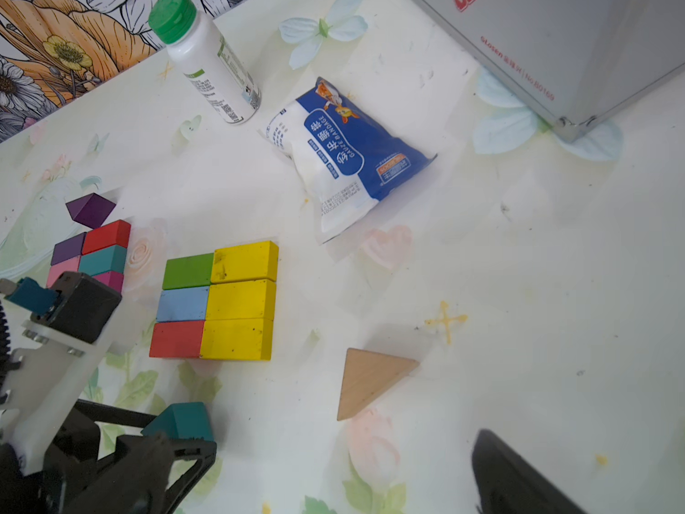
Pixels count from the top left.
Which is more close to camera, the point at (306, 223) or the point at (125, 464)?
I'd say the point at (125, 464).
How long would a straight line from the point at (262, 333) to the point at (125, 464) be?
It comes to 16.1 cm.
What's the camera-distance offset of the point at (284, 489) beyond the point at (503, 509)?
Just about 12.5 cm.
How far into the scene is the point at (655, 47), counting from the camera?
Roughly 17.6 cm.
